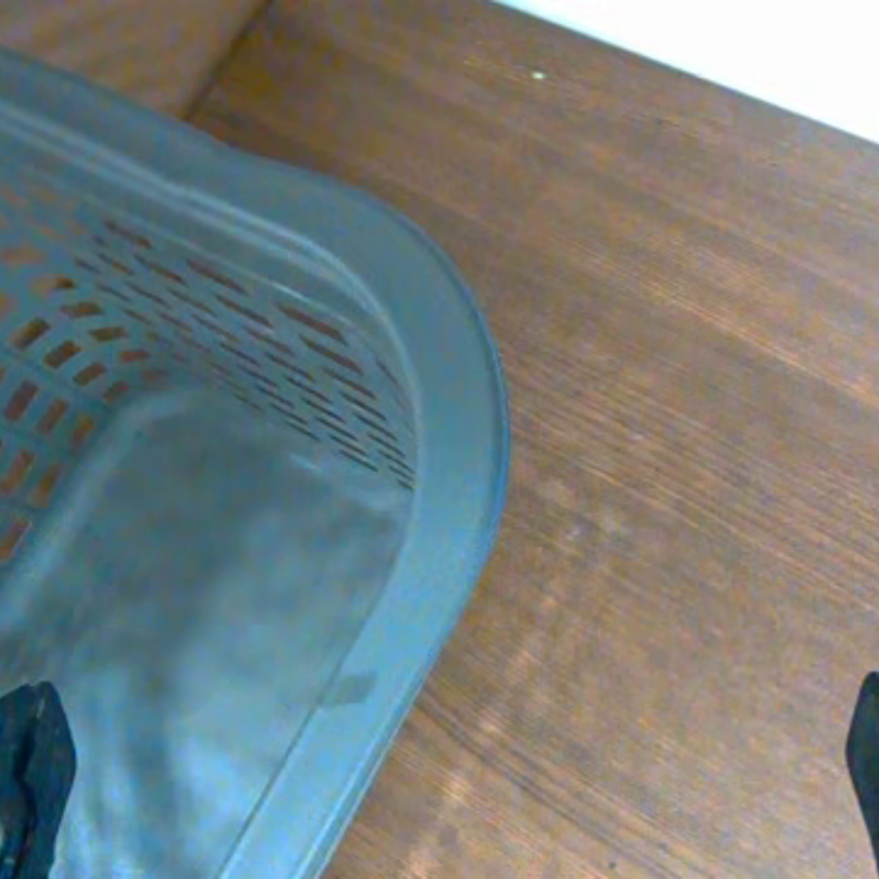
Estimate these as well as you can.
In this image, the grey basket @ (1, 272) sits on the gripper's left.
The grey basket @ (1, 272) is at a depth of thirty-five centimetres.
